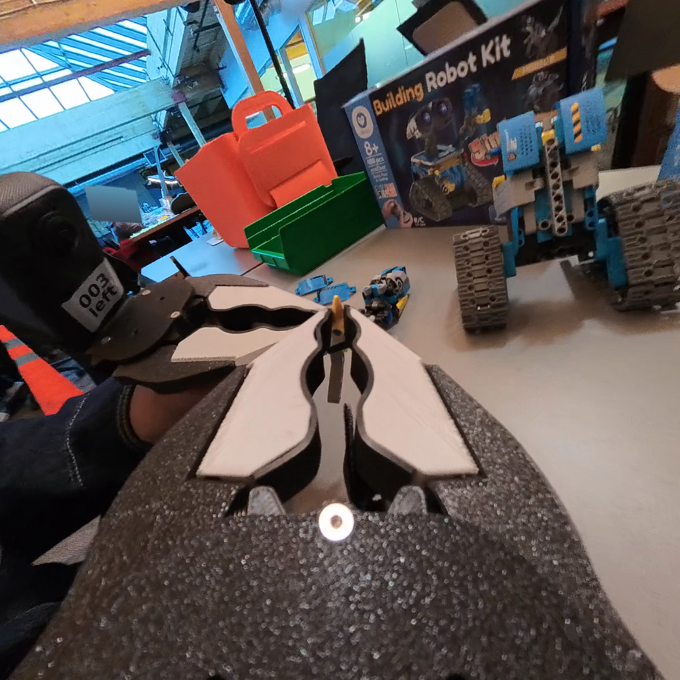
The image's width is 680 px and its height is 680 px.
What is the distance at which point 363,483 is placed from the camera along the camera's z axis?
208 millimetres

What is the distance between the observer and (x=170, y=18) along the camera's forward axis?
455.5 cm

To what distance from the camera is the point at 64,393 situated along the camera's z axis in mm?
1914

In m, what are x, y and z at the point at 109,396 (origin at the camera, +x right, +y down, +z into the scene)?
(-0.186, 0.046, 0.230)

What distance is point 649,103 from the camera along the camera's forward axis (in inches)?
45.55

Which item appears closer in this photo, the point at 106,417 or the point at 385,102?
the point at 106,417

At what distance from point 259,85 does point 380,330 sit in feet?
19.59

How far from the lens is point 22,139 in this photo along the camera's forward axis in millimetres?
4489

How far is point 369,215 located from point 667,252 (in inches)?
19.33

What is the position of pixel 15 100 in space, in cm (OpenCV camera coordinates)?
(-498.8, -368.3, 437.9)

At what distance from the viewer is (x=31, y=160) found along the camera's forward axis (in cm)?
459.1

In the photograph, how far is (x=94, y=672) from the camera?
37 mm

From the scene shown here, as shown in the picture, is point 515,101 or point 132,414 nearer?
point 132,414

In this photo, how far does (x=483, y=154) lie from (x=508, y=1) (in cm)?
412.7

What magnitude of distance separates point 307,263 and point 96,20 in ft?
17.92

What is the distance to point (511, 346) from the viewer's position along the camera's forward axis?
0.837 ft

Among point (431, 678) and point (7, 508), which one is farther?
point (7, 508)
